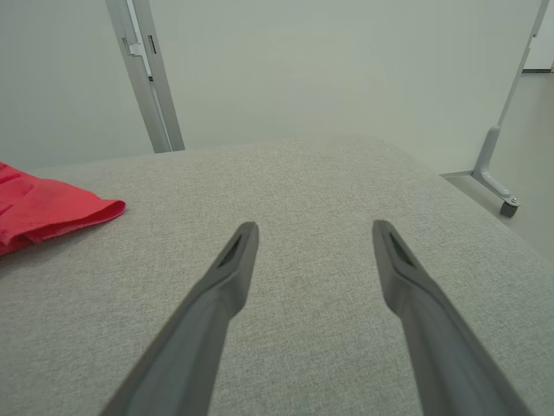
Query: what is distance of the spot at [487, 200] to the camera
Say it as you would aloud.
Result: Ninety-six centimetres
Query: Tell me the depth offset from the spot at [276, 293] to the spot at [453, 100]. Say it as you would aloud.
Result: Fifty-eight centimetres
Query: Straight-line distance, the spot at [487, 200] to the spot at [276, 293]? Say it as you would aloud.
Result: One hundred seven centimetres
Query: Does the camera see the spot at [161, 104] from a shorter distance than the spot at [70, 196]? Reply YES or NO.
Result: NO
Query: camera to the spot at [508, 37] distance pls
Say it as you would aloud.
Result: Seventy-one centimetres
Query: depth from camera for the spot at [452, 270]
Say it as you would aloud.
Result: Twenty-four centimetres
